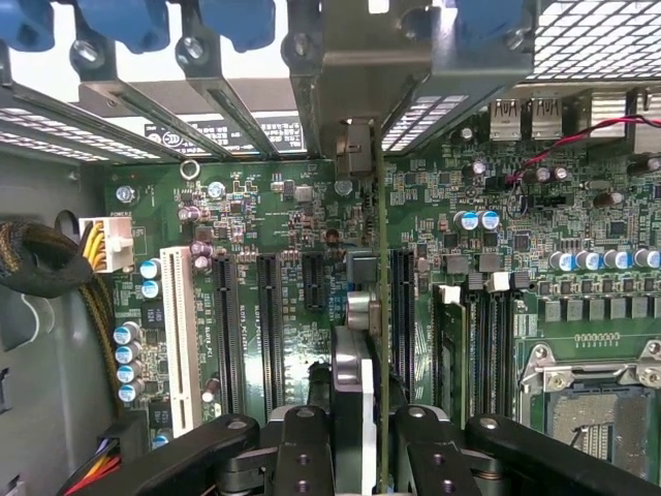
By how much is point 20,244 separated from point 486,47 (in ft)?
0.473

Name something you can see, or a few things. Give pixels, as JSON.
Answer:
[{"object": "edge-on gpu", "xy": [381, 311]}]

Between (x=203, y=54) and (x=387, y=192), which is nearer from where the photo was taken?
(x=203, y=54)

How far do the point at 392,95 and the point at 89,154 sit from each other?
0.400ft

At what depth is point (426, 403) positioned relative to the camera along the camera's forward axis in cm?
19.4

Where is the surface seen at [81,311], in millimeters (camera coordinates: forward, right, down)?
(177, -109, 26)

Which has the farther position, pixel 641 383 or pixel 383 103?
pixel 641 383

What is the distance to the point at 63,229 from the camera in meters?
0.170

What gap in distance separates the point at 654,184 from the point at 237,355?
21.2 centimetres

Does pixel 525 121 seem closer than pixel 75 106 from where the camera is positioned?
No

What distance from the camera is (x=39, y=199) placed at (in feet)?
0.503

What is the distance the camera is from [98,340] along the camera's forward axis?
0.613 ft

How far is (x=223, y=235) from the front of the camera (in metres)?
0.188

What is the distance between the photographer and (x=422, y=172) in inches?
7.36

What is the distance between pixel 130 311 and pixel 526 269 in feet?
0.614

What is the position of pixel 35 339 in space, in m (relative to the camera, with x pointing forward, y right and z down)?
(0.150, -0.110, 0.032)

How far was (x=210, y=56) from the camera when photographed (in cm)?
7.7

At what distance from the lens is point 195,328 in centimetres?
18.8
